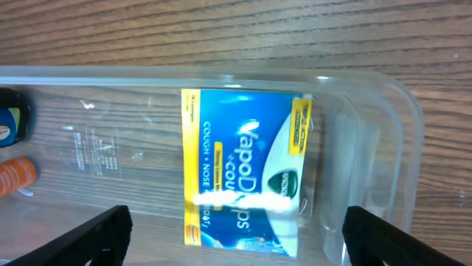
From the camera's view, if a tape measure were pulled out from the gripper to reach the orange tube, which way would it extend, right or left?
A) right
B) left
B
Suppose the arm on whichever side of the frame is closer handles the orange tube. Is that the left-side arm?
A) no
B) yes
B
